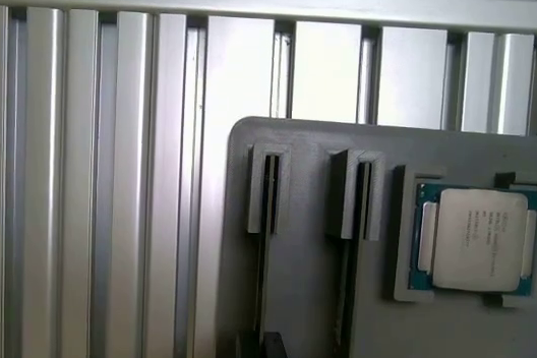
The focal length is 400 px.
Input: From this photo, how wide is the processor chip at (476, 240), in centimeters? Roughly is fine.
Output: About 5 cm across.
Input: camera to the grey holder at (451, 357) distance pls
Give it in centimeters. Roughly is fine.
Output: Approximately 18 cm.
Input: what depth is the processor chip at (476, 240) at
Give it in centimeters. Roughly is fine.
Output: Depth: 16 cm.
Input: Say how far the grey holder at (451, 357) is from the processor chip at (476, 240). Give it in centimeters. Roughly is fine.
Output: Close to 6 cm.
